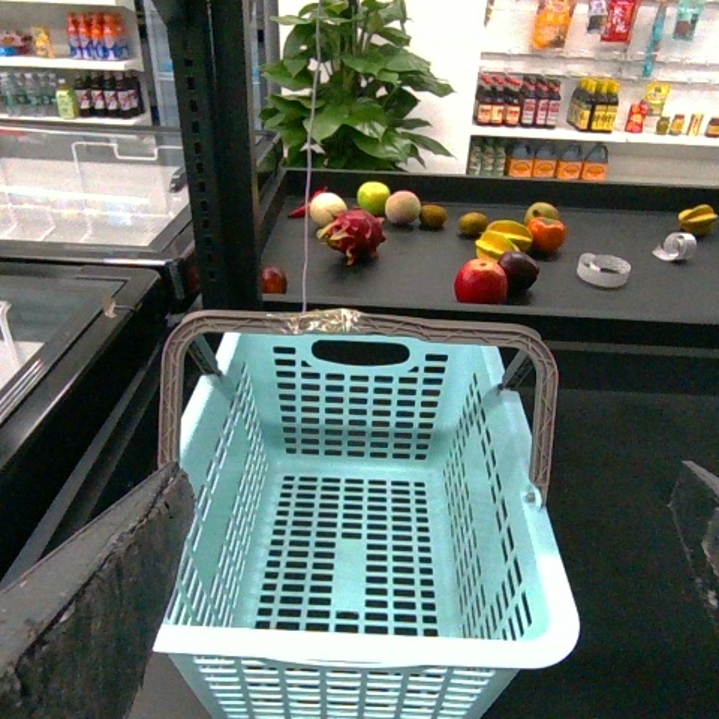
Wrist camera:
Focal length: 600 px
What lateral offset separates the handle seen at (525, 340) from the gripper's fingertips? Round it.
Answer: About 10 centimeters right, I think.
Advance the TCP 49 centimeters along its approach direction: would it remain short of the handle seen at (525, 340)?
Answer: no
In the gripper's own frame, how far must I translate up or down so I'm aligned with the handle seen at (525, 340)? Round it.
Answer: Move the gripper 13 centimeters down.
